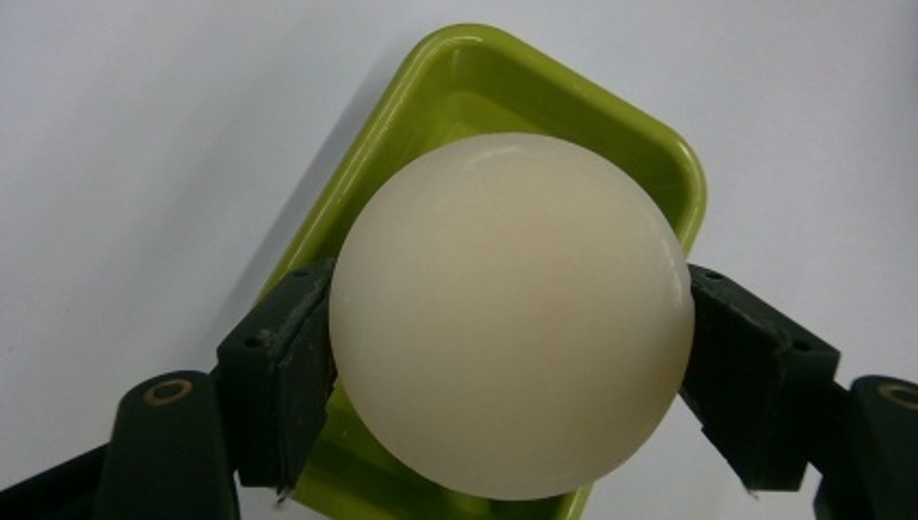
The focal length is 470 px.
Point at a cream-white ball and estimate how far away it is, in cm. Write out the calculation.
Pixel: (514, 308)
Edge pixels: (330, 317), (691, 317)
Size in the image = 691 - 330 = 361 px
Physical size ≈ 6.2 cm
Distance = focal length * physical size / size in the image = 470 * 6.2 / 361 = 8.1 cm
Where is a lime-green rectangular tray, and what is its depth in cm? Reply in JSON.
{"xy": [477, 83], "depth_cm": 13.9}
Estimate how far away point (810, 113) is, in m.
0.186
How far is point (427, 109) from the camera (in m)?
0.137
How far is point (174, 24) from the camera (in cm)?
15.0
